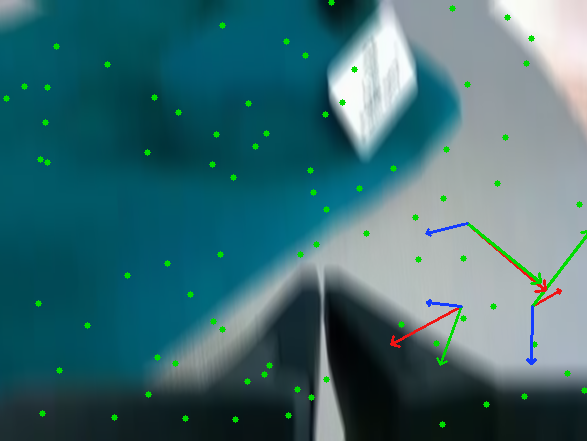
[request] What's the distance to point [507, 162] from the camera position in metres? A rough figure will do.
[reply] 0.24 m
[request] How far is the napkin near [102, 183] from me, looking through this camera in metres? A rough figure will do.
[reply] 0.14 m
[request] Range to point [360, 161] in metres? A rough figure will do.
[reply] 0.18 m
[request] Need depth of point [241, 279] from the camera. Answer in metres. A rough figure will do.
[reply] 0.15 m
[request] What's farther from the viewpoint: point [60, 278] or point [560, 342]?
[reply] Point [560, 342]
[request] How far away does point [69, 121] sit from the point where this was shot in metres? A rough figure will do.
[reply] 0.14 m
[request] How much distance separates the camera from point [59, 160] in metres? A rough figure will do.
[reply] 0.14 m
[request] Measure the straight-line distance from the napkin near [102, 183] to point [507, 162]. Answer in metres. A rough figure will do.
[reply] 0.21 m
